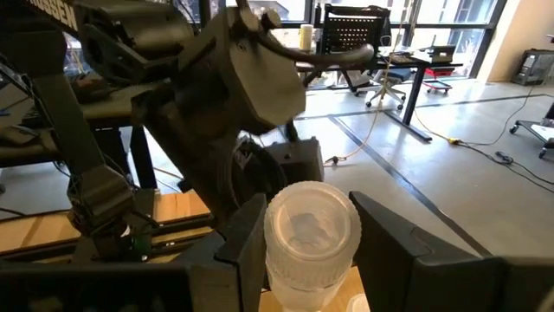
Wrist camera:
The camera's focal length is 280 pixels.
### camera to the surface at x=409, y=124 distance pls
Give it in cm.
roughly 304.5 cm

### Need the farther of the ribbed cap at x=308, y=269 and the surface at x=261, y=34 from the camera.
the surface at x=261, y=34

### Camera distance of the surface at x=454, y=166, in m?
roughly 2.394 m

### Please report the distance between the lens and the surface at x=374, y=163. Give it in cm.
roughly 240.4 cm

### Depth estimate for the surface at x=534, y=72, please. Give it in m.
roughly 4.552 m

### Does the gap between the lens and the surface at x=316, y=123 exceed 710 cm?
no

